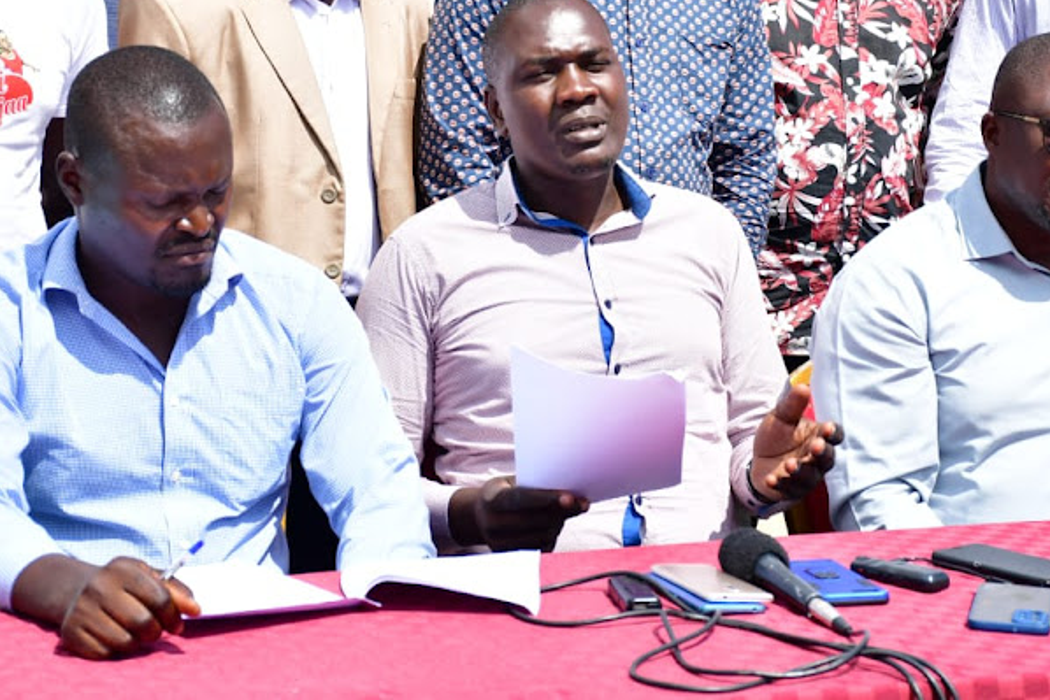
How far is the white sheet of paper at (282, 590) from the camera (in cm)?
271.9
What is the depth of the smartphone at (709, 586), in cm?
280.7
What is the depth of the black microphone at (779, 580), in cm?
285.3
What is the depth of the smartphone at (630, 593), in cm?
279.3
